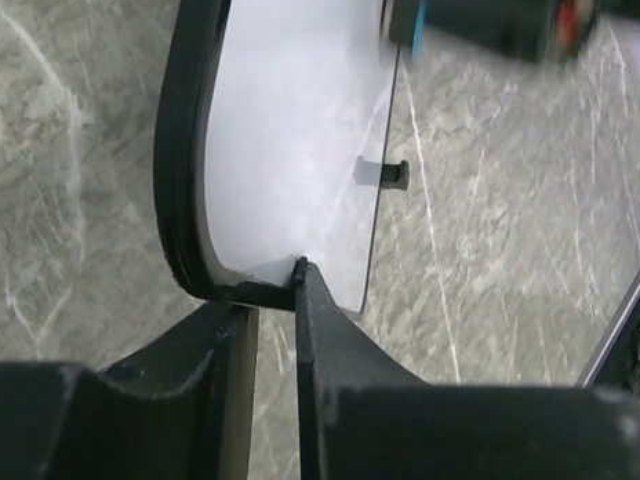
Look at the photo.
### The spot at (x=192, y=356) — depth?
About 8.3 cm.

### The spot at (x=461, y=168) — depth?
About 45.3 cm.

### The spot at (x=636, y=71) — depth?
About 67.6 cm.

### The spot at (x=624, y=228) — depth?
About 63.6 cm.

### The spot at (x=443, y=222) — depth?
About 43.7 cm.

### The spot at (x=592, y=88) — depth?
About 60.6 cm.

